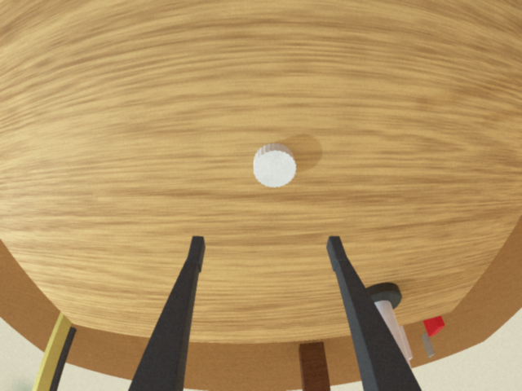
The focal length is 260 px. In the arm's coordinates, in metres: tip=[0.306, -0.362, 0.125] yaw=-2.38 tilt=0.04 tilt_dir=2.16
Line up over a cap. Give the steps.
Cap: at (274, 164)
Where the gripper would land: (263, 171)
Gap right in the picture: about 0.009 m
Gap up in the picture: about 0.007 m
Picture right, in the arm's axes = (cos(yaw), sin(yaw)) = (cos(-2.38), sin(-2.38)) = (-0.724, -0.690)
Picture up, in the arm's axes = (-sin(yaw), cos(yaw)) = (0.690, -0.724)
Move = gap right * picture right + gap up * picture up = 0.009 * (-0.724, -0.690) + 0.007 * (0.690, -0.724) = (-0.002, -0.011) m
Target = tip + move = (0.306, -0.362) + (-0.002, -0.011) = (0.304, -0.373) m
Length of the move = sqrt((-0.002)^2 + (-0.011)^2) = 0.011 m
Already lined up (within 0.02 m)? 0.011 < 0.02, so yes
